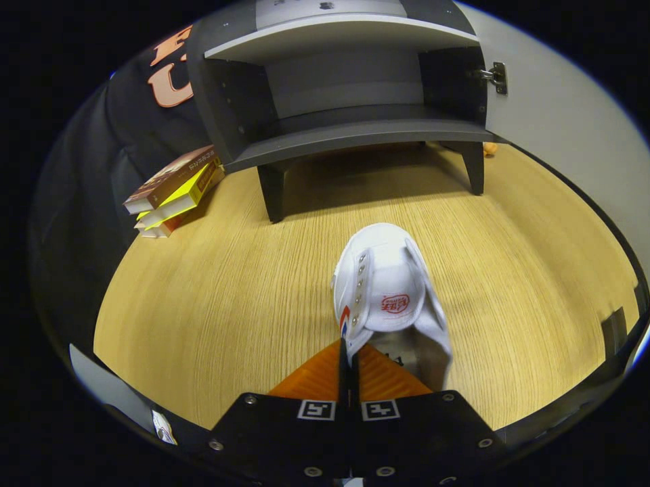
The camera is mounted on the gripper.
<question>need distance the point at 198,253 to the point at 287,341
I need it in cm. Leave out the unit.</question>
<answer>24.0</answer>
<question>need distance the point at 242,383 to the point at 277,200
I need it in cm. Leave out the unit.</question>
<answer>27.6</answer>
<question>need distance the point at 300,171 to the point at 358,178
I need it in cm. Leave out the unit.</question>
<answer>14.0</answer>
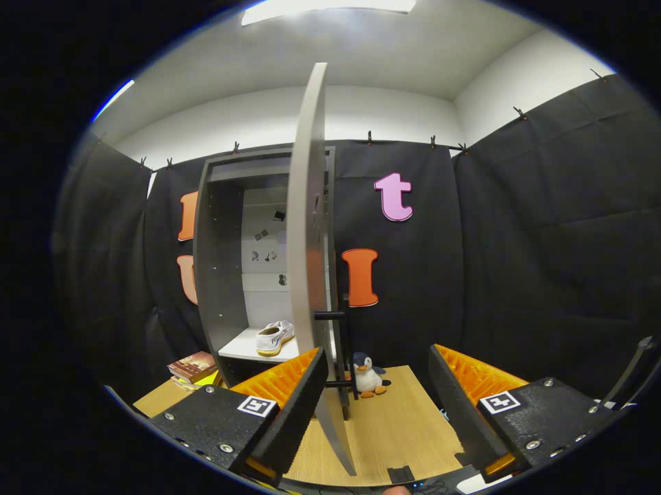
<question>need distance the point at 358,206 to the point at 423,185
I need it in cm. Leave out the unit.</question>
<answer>36.2</answer>
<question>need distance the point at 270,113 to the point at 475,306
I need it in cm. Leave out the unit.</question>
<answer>176.5</answer>
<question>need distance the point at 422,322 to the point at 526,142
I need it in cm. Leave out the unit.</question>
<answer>106.2</answer>
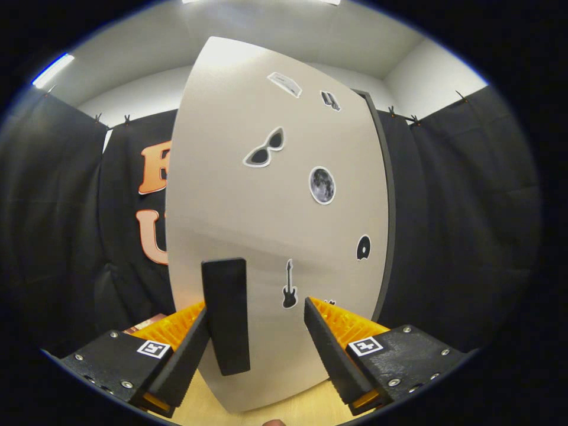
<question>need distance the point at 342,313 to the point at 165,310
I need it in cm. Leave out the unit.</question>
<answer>95.4</answer>
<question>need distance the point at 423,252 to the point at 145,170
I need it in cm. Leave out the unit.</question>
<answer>150.8</answer>
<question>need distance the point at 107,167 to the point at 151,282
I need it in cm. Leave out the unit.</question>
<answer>75.9</answer>
